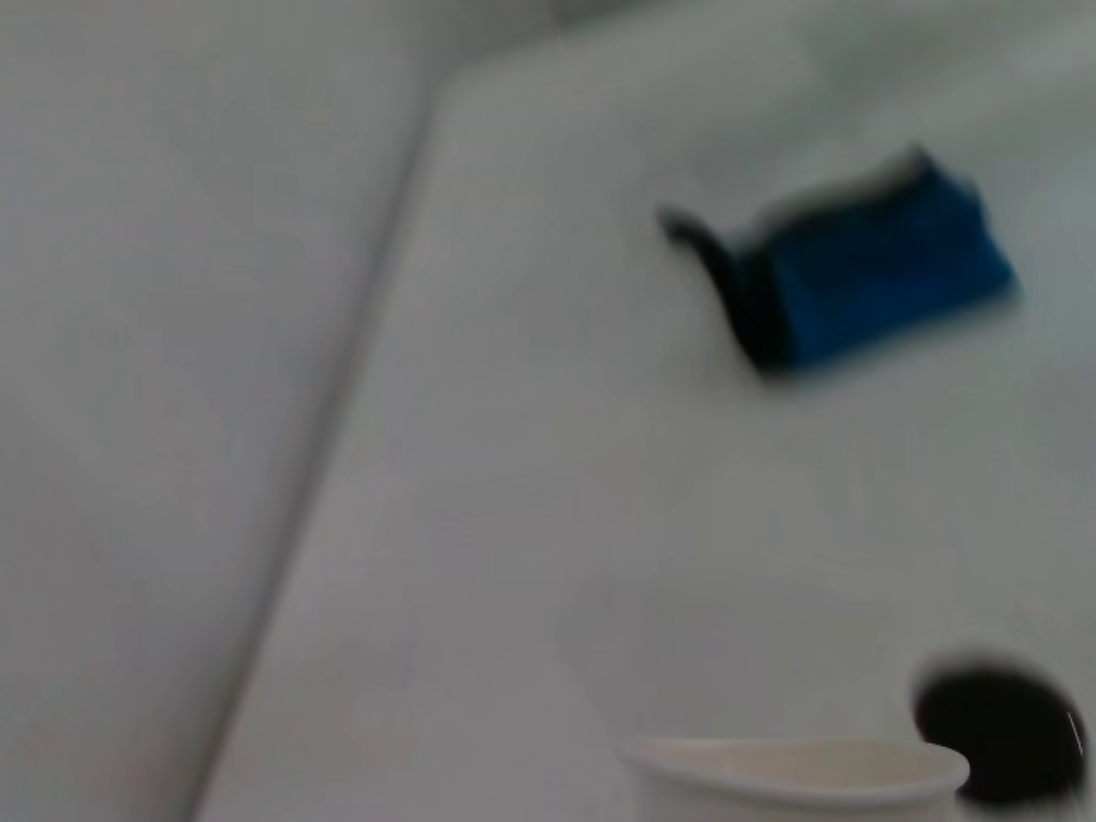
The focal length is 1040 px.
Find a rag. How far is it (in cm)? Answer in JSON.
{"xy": [865, 262], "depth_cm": 48.0}
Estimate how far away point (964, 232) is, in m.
0.476
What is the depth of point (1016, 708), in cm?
32.4
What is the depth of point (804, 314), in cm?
46.6
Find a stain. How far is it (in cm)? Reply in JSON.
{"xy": [1004, 732], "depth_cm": 32.0}
